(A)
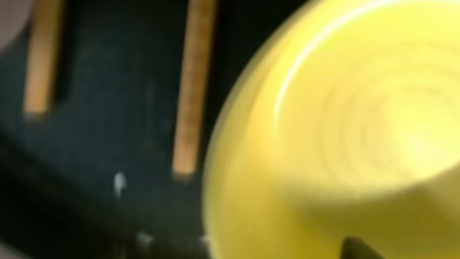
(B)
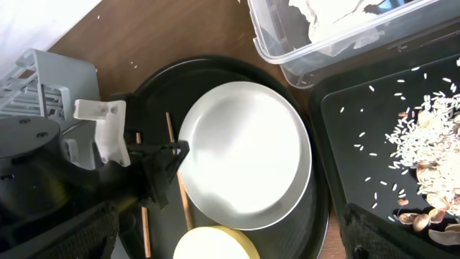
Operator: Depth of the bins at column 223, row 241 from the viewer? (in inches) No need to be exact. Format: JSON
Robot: {"result_in": 11}
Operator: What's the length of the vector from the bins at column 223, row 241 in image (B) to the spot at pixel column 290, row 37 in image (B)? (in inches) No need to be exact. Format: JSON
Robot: {"result_in": 11}
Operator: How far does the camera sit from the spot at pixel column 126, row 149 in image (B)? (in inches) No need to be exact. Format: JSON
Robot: {"result_in": 10}
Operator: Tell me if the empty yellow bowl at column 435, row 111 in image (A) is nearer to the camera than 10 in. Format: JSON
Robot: {"result": true}
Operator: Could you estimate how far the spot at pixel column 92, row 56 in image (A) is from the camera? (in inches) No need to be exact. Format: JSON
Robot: {"result_in": 6}
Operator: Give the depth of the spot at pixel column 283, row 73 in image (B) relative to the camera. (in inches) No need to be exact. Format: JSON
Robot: {"result_in": 12}
